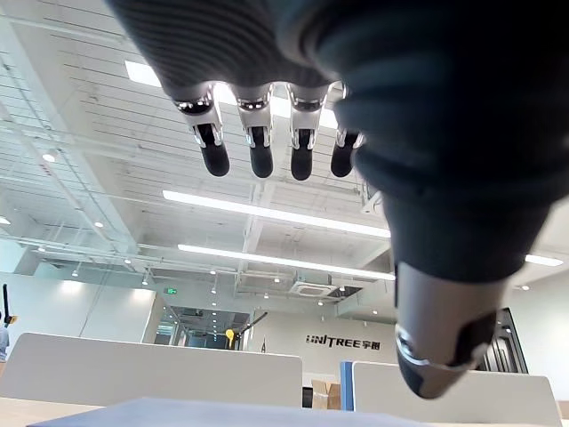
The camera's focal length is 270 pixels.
Compute the depth of the surface at (x=60, y=345) in camera coordinates. Answer in m. Return JSON.

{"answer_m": 0.959}

Can you tell how far the surface at (x=444, y=245) is from the camera? Answer in m. Return JSON.

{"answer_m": 0.048}

Tell me how far it is between the surface at (x=16, y=55) and the surface at (x=60, y=345). Answer in m. Return JSON.

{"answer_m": 1.886}

Which one is deeper in the image, the surface at (x=421, y=377) or the surface at (x=16, y=55)? Return JSON.

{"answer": "surface at (x=16, y=55)"}

How far is the surface at (x=447, y=213) from me, looking through this camera? Answer in m. Return JSON.

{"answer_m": 0.047}

